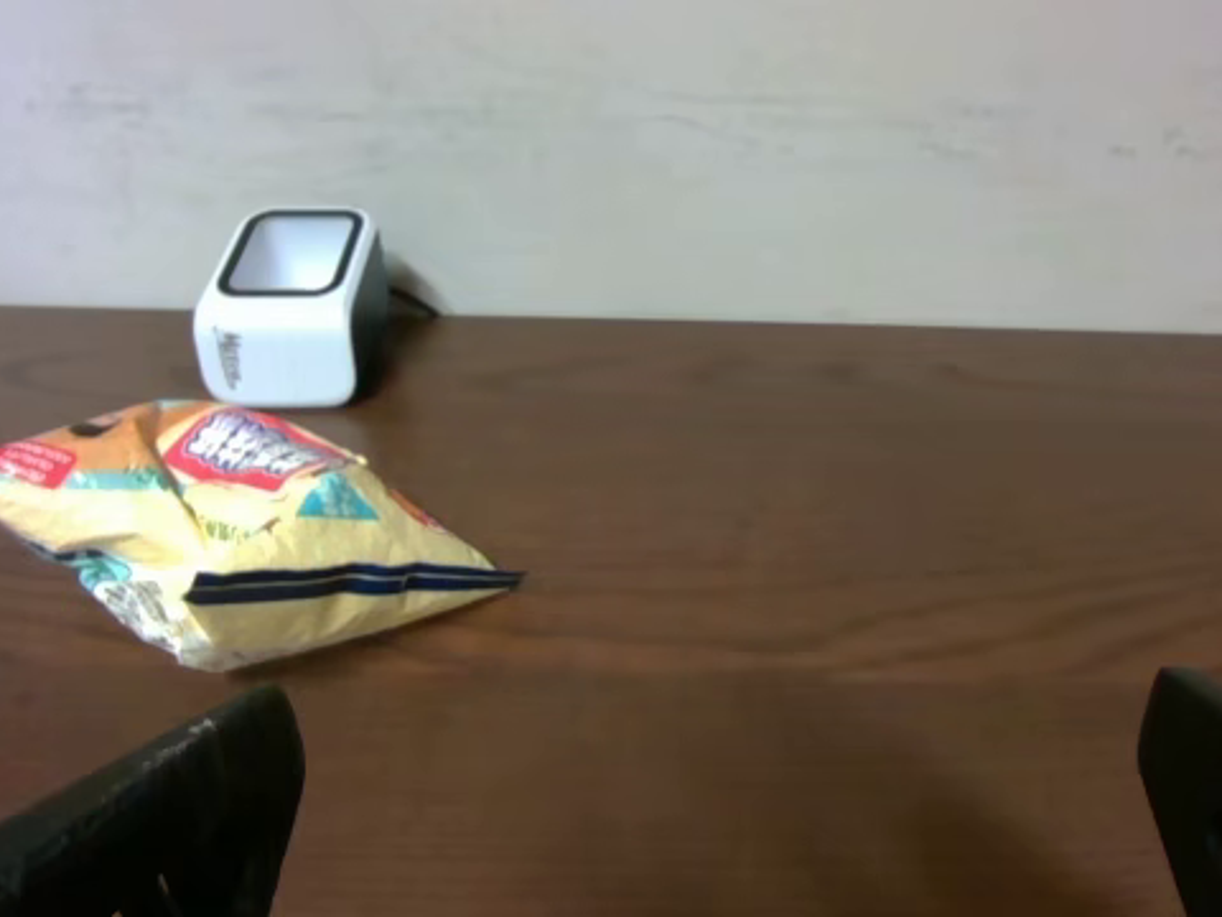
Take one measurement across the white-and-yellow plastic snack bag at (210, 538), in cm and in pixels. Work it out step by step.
Actual size ≈ 9.8 cm
Edges: (138, 636), (293, 427)
Size in the image = sqrt((293 - 138)^2 + (636 - 427)^2) = 260 px
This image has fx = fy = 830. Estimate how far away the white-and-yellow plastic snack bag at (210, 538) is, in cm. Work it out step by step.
Distance = focal length * actual size / size in the image = 830 * 9.8 / 260 = 31.3 cm
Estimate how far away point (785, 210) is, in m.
0.57
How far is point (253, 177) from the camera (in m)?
0.56
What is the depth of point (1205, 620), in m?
0.35
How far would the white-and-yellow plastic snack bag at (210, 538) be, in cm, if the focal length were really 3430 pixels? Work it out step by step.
Distance = focal length * actual size / size in the image = 3430 * 9.8 / 260 = 129.3 cm
